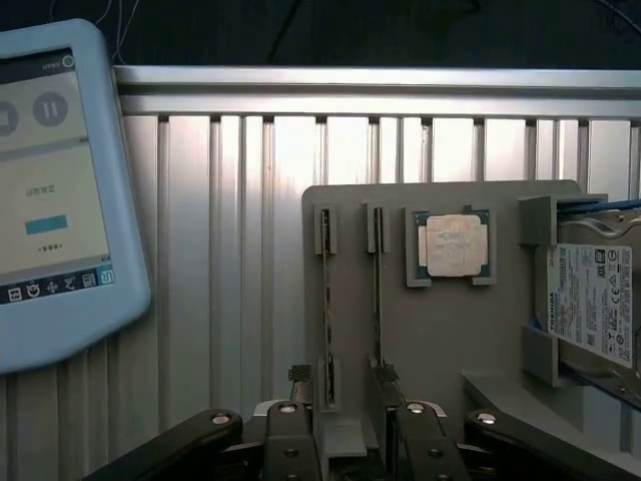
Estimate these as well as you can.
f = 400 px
Q: Work out how far pixel (121, 319) is from the camera's viewpoint. Reply in plain English.
A: I'd estimate 26.3 centimetres.
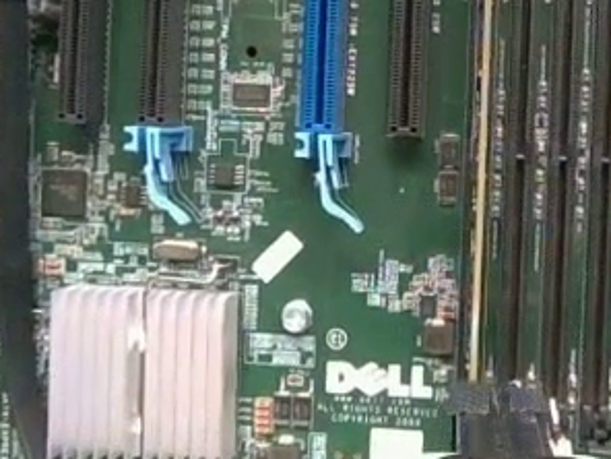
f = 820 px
Q: Work out how far pixel (242, 245) is from the camera's viewpoint. Reply in plain English.
A: I'd estimate 21.1 centimetres.
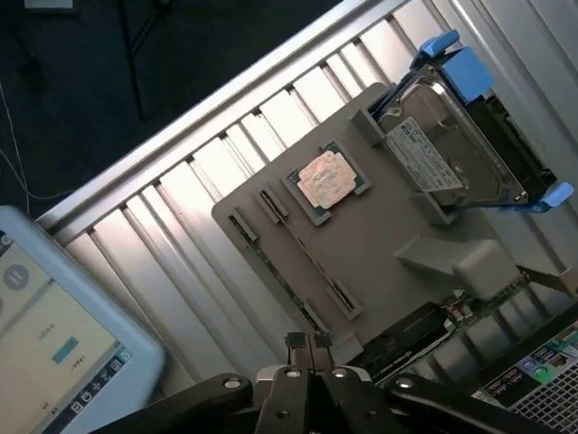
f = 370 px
Q: Work out how far pixel (71, 324) is from the camera's viewpoint. Reply in plain English.
A: I'd estimate 32.6 centimetres.
